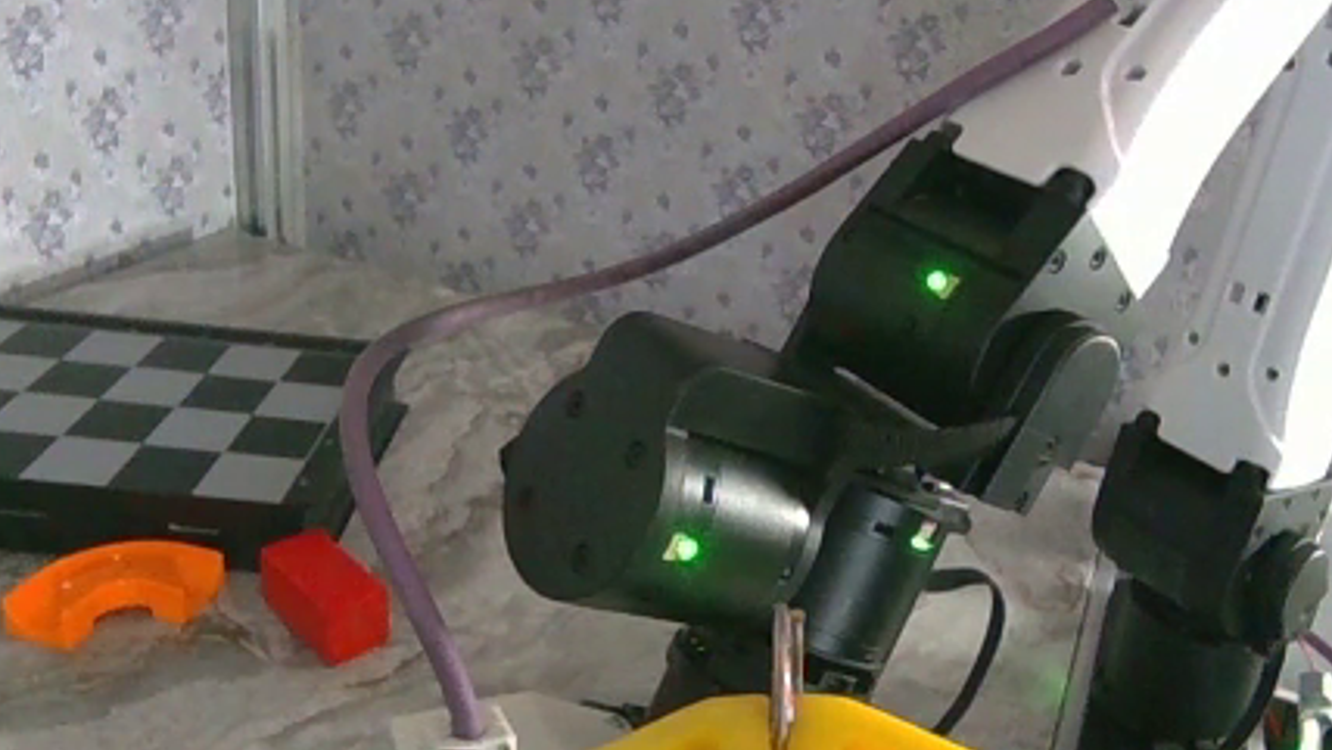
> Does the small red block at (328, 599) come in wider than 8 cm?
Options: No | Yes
No
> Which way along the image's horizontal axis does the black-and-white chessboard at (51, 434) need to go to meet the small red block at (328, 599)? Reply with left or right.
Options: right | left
right
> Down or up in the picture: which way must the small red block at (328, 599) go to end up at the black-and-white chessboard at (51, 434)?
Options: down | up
up
